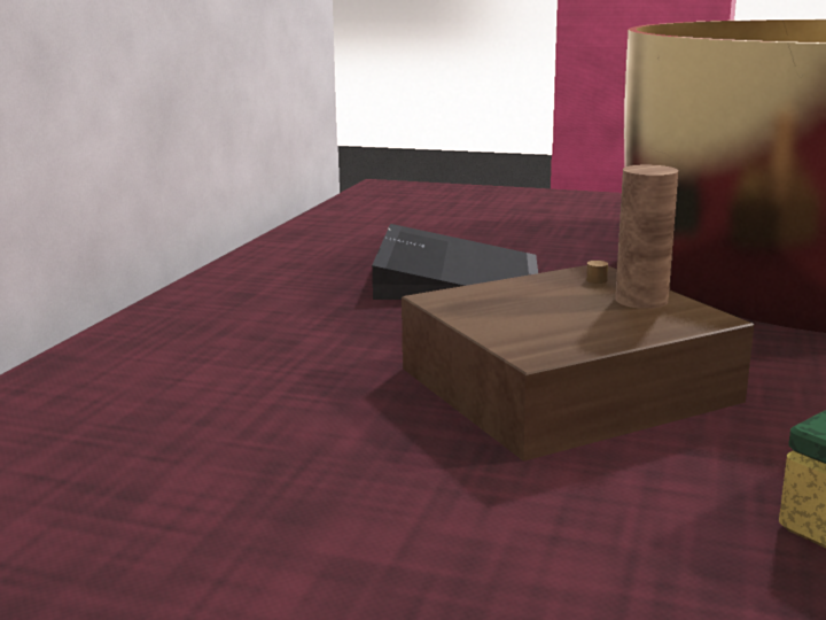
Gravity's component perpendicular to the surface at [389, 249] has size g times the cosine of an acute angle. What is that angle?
approximately 12 deg
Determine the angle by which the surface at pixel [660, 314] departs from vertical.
approximately 89 deg
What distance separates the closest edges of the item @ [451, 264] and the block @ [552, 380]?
approximately 39 millimeters
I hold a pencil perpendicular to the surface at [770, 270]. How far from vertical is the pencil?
approximately 80 deg
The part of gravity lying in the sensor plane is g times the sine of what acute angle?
approximately 71 deg
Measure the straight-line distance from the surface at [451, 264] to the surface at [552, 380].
approximately 171 millimeters
